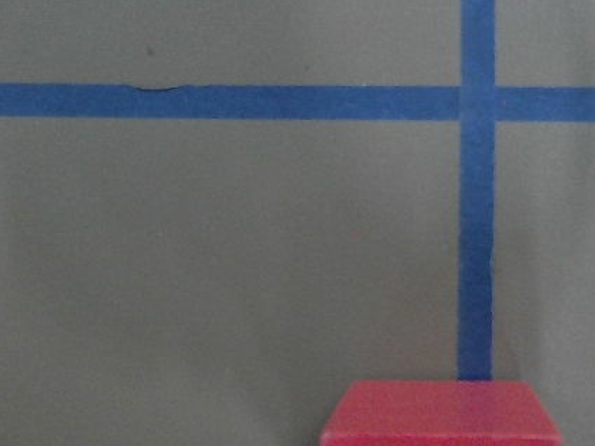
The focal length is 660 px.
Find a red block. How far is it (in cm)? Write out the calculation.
Pixel: (400, 441)
Edge pixels: (321, 442), (560, 442)
Span in the image = 560 - 321 = 239 px
Real span: about 4.9 cm
Distance = focal length * real span / span in the image = 660 * 4.9 / 239 = 13.5 cm
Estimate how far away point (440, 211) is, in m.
0.19
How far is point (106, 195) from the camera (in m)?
0.20
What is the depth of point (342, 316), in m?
0.19
